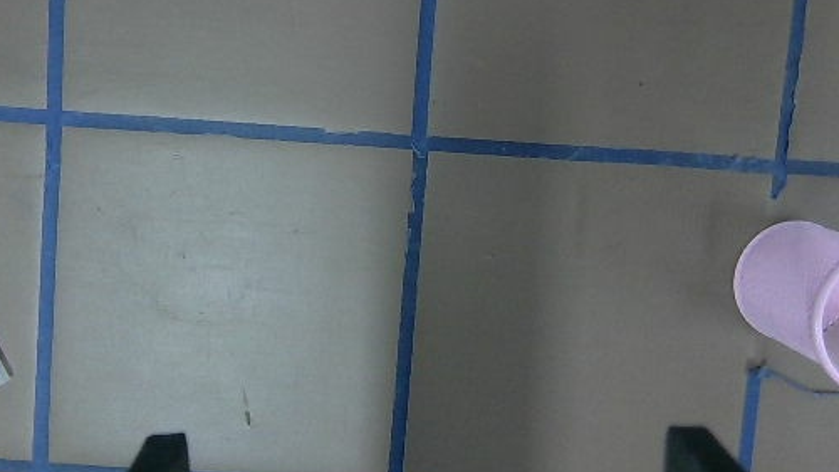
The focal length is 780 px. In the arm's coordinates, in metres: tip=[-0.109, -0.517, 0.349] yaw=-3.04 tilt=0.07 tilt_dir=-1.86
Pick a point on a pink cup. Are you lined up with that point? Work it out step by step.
Pink cup: at (814, 286)
Where the gripper would land: (370, 229)
Offset right in the picture ~ 0.245 m
Offset up in the picture ~ -0.027 m
Picture right, in the arm's axes = (cos(yaw), sin(yaw)) = (cos(-3.04), sin(-3.04)) = (-0.995, -0.101)
Picture up, in the arm's axes = (-sin(yaw), cos(yaw)) = (0.101, -0.995)
Move = offset right * picture right + offset up * picture up = 0.245 * (-0.995, -0.101) + (-0.027) * (0.101, -0.995) = (-0.247, 0.002) m
Goal = tip + move = (-0.109, -0.517) + (-0.247, 0.002) = (-0.356, -0.515) m
Length of the move = sqrt((-0.247)**2 + 0.002**2) = 0.247 m
Lined up (within 0.02 m)? 0.247 >= 0.02, so no
